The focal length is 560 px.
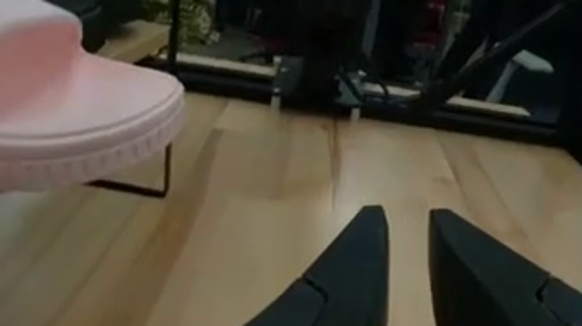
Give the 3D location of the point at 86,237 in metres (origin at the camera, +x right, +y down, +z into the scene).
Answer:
(-0.150, 0.055, 0.435)

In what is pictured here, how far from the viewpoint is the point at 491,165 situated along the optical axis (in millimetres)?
679

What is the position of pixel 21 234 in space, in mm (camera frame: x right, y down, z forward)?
(-194, 51, 431)

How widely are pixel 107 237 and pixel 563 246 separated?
40.9 cm

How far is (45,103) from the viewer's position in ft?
0.688

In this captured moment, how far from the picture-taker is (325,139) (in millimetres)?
682

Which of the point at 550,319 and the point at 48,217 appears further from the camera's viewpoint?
the point at 48,217

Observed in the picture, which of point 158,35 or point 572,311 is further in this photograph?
point 158,35

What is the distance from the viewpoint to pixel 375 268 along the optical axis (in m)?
0.078

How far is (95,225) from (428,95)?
0.497 m

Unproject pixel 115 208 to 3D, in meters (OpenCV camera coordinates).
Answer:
(-0.142, 0.037, 0.478)

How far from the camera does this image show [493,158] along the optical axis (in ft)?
2.316

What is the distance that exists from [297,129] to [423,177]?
6.92 inches

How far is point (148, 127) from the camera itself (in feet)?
0.631

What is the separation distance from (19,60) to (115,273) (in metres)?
0.231

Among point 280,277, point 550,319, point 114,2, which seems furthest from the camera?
point 280,277

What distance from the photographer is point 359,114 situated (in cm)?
78.0

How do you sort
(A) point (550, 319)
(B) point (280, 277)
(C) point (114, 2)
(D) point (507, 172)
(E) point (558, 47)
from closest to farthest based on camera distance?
(A) point (550, 319) < (C) point (114, 2) < (B) point (280, 277) < (D) point (507, 172) < (E) point (558, 47)

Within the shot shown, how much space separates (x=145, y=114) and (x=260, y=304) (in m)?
0.228

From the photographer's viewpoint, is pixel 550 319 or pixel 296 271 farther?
pixel 296 271

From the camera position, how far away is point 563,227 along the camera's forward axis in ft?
1.800

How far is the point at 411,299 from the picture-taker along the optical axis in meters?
0.411

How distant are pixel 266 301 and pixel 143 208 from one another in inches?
5.99
